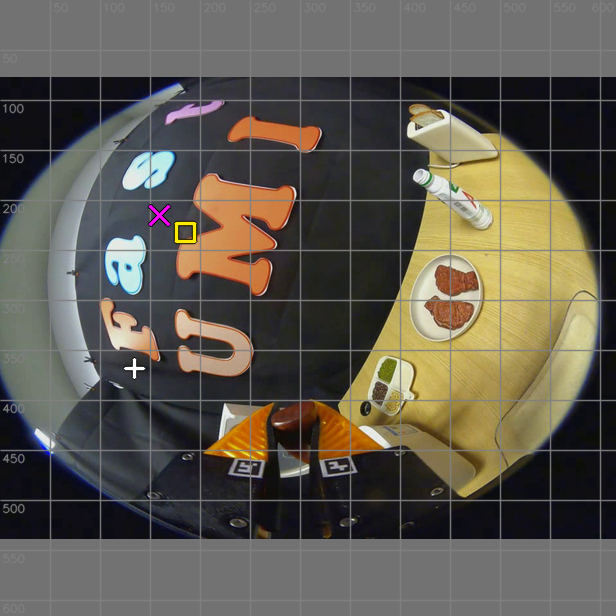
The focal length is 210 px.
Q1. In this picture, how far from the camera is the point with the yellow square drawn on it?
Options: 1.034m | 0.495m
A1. 0.495m

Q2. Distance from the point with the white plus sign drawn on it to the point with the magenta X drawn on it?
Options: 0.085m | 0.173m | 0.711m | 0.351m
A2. 0.711m

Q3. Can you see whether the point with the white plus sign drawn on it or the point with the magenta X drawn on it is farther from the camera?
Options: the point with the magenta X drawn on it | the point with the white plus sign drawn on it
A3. the point with the white plus sign drawn on it

